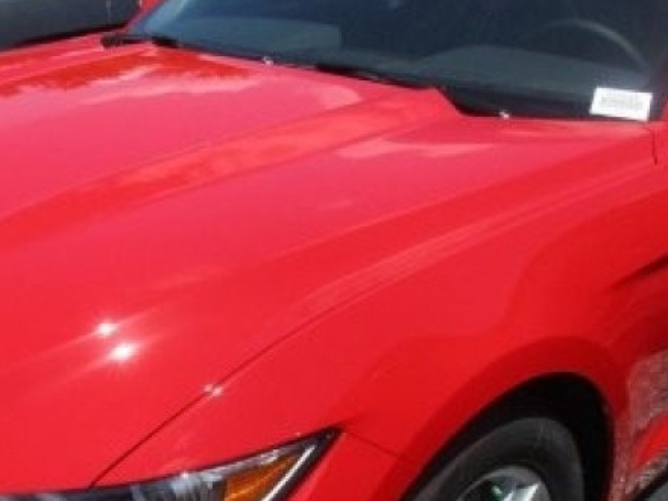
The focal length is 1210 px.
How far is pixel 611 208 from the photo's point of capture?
2.22m

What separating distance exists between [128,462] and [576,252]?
0.93 metres

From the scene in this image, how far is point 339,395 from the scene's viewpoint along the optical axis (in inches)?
64.8

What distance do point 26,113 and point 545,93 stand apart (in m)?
1.08

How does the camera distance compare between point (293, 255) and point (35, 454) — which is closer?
point (35, 454)

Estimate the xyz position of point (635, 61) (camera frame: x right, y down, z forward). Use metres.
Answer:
(0.64, -0.40, 2.64)

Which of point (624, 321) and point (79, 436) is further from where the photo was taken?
point (624, 321)

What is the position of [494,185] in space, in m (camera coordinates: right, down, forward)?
(0.28, -0.11, 2.15)

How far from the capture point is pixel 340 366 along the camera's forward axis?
5.48 feet

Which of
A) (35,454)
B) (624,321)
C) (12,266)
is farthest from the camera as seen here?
(624,321)

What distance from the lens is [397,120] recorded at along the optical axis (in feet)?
8.04

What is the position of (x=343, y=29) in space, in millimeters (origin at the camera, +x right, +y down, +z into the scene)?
(21, -523, 2924)

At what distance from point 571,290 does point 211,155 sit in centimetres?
68

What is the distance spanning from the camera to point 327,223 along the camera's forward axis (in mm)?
1941

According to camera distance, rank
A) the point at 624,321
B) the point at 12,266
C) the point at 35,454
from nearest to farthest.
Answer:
the point at 35,454
the point at 12,266
the point at 624,321

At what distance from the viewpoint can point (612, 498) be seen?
2.33 metres

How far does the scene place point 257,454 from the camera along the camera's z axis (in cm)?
157

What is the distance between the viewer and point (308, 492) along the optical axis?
62.8 inches

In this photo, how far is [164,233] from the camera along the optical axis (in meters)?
1.89

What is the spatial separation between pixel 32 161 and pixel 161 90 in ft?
1.73

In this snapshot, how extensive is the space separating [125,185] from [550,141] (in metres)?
0.84

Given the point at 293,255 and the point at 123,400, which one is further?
the point at 293,255

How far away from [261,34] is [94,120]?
732 mm
